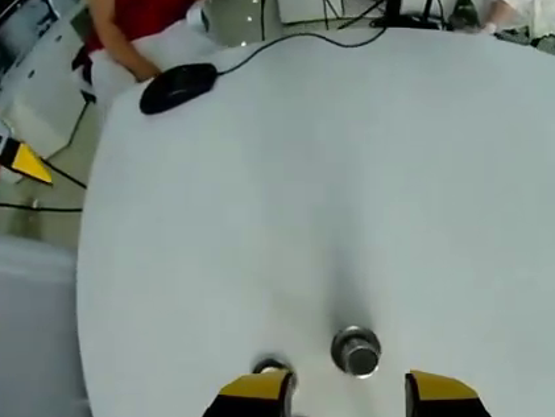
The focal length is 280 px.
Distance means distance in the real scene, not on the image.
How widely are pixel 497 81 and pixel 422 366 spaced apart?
1.219 ft

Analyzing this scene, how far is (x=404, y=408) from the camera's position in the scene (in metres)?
0.158

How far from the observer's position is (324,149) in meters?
0.260

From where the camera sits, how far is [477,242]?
196 mm

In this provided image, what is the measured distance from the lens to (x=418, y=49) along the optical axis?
30.7 centimetres

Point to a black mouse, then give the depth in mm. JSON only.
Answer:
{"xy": [178, 87], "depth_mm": 317}

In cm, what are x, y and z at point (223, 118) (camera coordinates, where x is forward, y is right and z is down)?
(30.5, -6.4, -10.3)

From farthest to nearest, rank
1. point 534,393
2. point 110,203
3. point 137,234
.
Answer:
point 110,203 → point 137,234 → point 534,393

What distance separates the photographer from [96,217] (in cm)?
29.8

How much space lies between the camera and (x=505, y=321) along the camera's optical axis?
0.536ft

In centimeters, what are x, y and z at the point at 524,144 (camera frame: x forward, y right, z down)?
(22.4, 27.2, -8.9)

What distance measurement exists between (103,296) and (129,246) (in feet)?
0.212

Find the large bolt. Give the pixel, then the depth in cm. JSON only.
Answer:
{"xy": [359, 350], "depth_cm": 12.8}

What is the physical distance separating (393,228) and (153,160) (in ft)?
0.882

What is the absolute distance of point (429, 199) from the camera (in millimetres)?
221

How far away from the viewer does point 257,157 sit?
0.892ft

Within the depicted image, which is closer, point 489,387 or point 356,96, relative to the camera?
point 489,387

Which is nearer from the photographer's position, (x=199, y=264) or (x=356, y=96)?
(x=199, y=264)

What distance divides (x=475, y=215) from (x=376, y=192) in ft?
0.313
